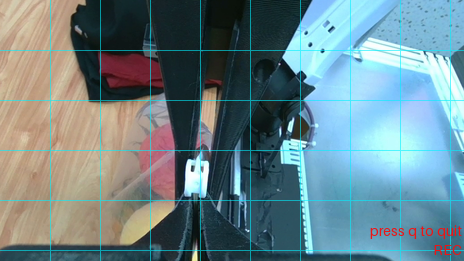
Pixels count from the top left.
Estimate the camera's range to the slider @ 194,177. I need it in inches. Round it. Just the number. 5
